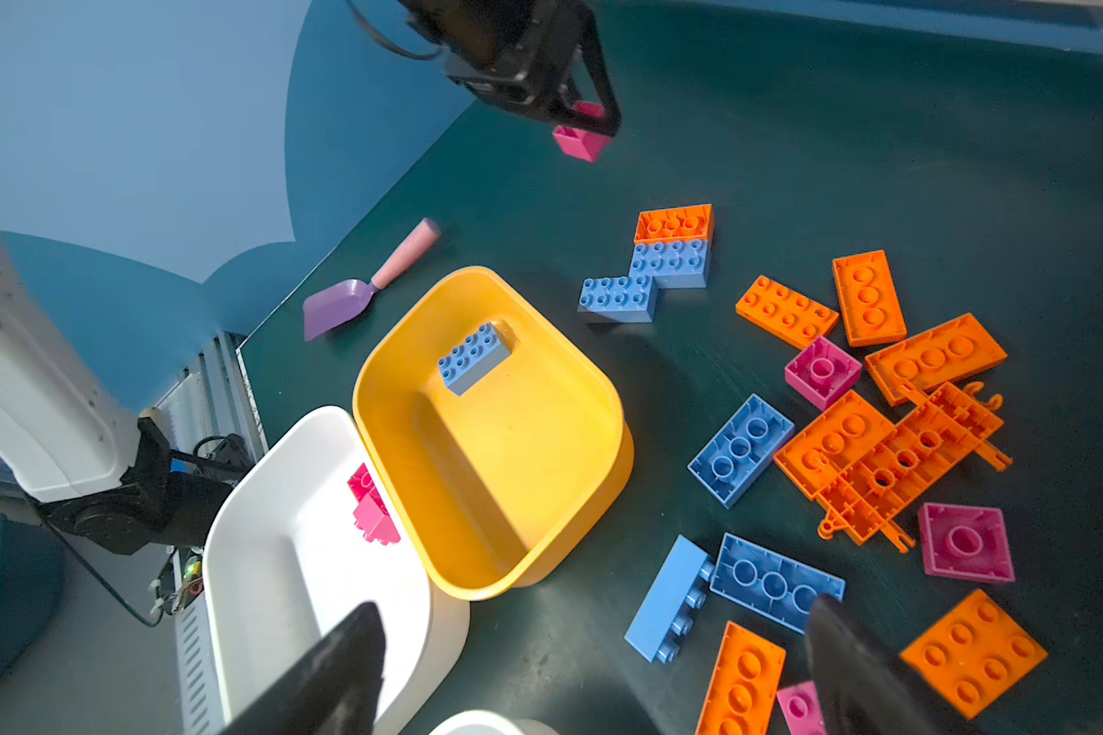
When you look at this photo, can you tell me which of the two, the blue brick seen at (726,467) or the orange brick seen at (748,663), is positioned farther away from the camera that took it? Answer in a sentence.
When the blue brick seen at (726,467) and the orange brick seen at (748,663) are compared by camera distance, the farther is the blue brick.

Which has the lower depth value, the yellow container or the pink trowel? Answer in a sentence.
Measured from the camera, the closer of the yellow container and the pink trowel is the yellow container.

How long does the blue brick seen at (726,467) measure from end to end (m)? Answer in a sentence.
At full length, the blue brick seen at (726,467) measures close to 0.065 m.

